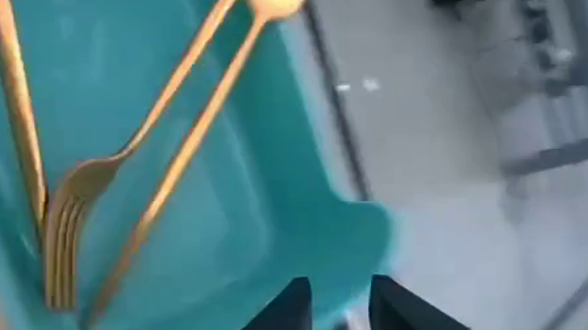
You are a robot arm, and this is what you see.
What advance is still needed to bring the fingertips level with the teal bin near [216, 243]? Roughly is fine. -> Around 4 inches.
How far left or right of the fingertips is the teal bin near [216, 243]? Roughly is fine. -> Left: 2 inches.
